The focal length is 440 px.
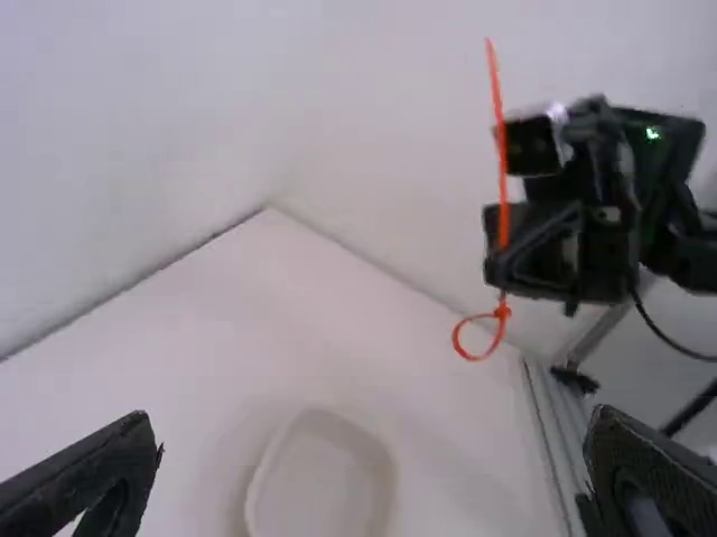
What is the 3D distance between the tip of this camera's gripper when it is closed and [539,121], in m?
0.249

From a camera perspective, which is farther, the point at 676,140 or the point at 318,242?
the point at 318,242

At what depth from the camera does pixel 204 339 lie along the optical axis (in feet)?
1.849

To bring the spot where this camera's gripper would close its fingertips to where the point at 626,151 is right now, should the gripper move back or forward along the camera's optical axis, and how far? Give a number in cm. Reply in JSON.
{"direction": "forward", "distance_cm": 20.9}

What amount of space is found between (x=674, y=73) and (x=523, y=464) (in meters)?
0.744

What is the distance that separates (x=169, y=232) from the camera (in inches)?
24.97

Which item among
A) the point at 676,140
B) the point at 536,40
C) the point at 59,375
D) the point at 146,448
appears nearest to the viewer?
the point at 146,448

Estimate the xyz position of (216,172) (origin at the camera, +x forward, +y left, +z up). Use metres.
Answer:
(0.686, 0.238, 0.157)

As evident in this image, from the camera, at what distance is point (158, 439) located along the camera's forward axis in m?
0.422

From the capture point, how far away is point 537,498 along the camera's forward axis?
0.617 metres

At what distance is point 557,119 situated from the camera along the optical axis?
0.272 m

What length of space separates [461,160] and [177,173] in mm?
570

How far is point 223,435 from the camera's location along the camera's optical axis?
1.508ft

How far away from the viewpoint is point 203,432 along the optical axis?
1.478 feet

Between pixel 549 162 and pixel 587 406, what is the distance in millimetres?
751

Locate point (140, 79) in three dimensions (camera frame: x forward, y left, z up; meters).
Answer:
(0.423, 0.222, 0.188)

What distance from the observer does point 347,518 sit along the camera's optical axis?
1.459 feet

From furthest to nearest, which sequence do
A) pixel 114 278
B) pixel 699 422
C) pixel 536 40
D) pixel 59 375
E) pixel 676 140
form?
pixel 536 40, pixel 699 422, pixel 114 278, pixel 59 375, pixel 676 140

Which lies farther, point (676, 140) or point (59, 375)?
point (59, 375)

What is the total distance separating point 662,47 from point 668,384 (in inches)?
26.64

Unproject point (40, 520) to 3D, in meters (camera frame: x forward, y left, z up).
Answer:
(0.063, 0.047, -0.036)

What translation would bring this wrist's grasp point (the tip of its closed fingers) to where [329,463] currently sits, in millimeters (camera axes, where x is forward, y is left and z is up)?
(396, 44, -181)

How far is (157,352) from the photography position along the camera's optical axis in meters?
0.509

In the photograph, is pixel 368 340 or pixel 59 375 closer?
pixel 59 375

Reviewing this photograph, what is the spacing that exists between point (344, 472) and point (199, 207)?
0.452 m

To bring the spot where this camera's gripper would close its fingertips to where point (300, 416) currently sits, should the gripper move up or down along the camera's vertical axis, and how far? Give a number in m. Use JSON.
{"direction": "down", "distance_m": 0.127}
